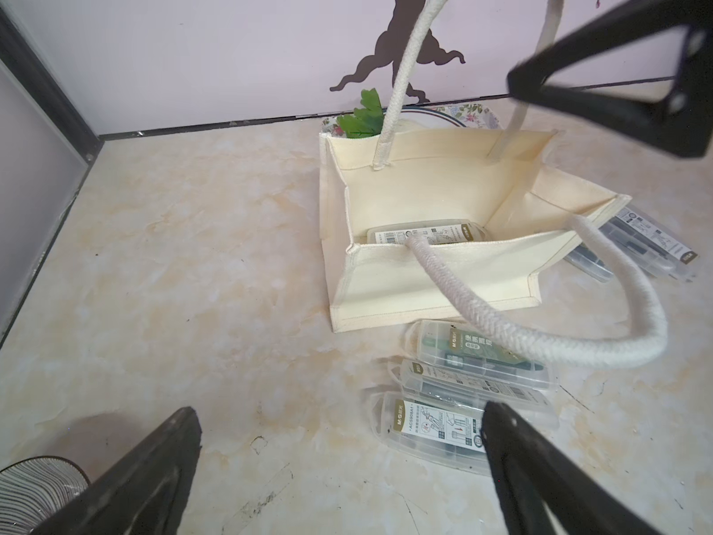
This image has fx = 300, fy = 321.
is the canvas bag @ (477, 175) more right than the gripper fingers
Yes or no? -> Yes.
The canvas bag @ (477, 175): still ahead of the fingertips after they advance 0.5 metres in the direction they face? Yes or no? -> No.
